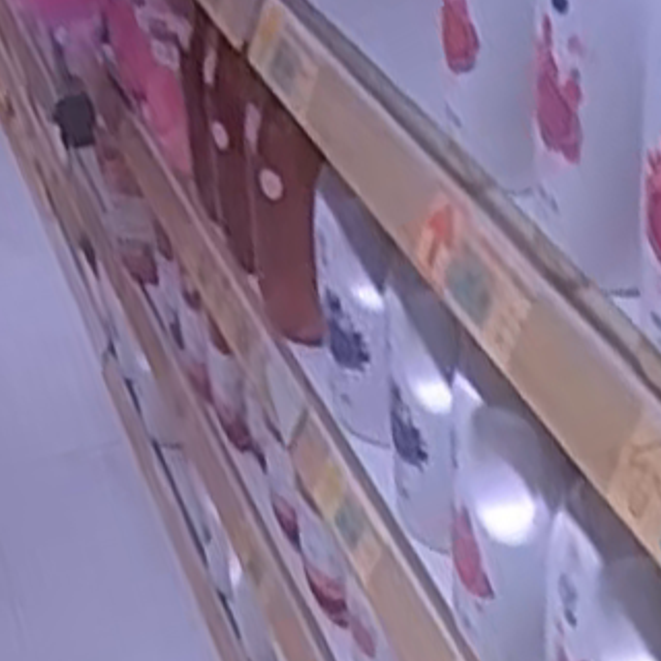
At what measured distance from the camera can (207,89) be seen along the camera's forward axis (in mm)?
1200

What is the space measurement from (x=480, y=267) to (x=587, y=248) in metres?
0.060

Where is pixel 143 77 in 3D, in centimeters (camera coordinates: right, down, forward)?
(-17.1, -23.3, 145.5)

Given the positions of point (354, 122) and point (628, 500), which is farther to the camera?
point (354, 122)

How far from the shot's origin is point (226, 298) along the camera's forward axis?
1222 millimetres

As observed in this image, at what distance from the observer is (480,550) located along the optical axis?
0.776m

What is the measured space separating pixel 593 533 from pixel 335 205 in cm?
34.4

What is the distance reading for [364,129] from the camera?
2.729ft

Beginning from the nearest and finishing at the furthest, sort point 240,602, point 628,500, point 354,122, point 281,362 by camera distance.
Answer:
point 628,500, point 354,122, point 281,362, point 240,602

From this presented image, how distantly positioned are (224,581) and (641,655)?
1.127 m

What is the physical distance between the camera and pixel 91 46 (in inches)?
60.51

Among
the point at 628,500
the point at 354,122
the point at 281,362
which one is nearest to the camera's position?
the point at 628,500

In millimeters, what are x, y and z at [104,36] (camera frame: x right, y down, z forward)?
(-211, -276, 1491)

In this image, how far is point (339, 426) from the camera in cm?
103.9

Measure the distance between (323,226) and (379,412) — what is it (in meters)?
0.127

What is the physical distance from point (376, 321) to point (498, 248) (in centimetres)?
30.7

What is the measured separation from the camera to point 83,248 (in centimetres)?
208.5

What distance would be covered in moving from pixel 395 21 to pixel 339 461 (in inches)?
11.46

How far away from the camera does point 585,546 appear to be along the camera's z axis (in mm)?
647

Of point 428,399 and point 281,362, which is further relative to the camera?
point 281,362

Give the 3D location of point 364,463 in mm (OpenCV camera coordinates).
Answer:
(23, 89, 1007)

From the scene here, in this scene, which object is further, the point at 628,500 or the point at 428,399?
the point at 428,399

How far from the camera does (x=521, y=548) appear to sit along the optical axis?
2.442 ft
